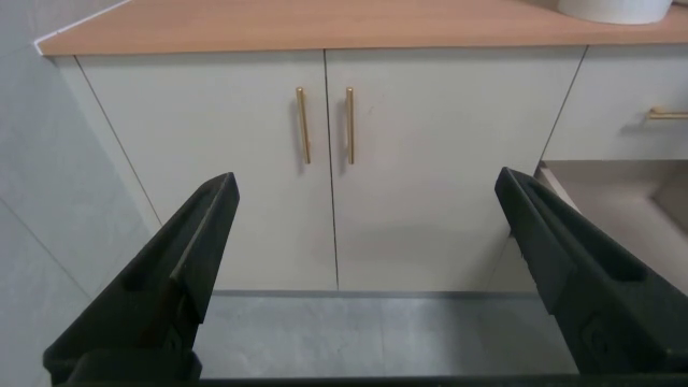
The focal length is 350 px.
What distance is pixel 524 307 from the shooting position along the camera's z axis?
1.018 m

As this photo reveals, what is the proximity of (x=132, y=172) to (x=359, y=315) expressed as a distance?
0.686m

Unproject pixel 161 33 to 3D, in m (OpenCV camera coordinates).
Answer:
(-0.282, -0.264, 0.545)

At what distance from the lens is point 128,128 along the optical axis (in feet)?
2.059

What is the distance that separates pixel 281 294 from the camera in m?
1.053

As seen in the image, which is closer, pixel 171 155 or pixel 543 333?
pixel 171 155

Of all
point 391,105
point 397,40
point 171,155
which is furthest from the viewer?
point 171,155

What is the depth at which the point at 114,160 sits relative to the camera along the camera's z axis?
675mm

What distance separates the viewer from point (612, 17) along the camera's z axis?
1.684 feet

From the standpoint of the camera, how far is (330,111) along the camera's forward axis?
1.959 ft

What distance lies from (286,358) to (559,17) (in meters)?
0.952

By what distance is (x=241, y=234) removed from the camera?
2.655 feet

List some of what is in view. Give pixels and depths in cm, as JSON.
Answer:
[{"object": "cabinet doors", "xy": [321, 161], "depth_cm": 66.9}]

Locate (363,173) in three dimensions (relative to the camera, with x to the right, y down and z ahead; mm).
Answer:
(44, -54, 685)

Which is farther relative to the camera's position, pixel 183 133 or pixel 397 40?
pixel 183 133

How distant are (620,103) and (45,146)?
0.945 meters

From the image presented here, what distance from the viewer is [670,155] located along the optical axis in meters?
0.651

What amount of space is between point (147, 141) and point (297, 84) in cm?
30.8
